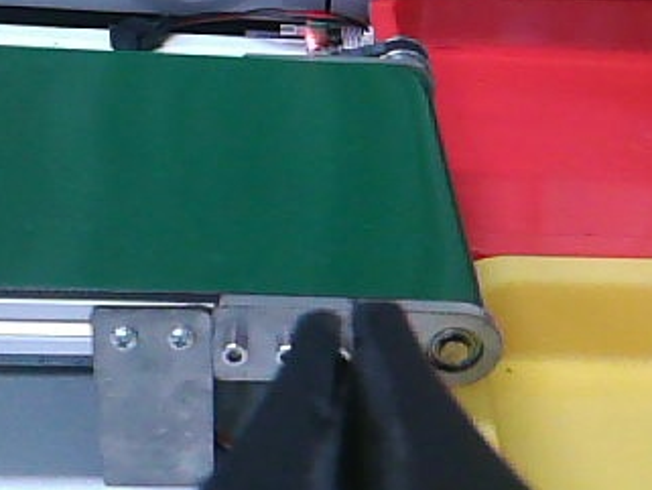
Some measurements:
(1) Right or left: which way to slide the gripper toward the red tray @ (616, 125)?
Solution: right
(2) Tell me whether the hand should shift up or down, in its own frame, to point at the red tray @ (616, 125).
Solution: down
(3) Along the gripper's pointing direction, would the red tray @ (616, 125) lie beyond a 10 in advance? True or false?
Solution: true
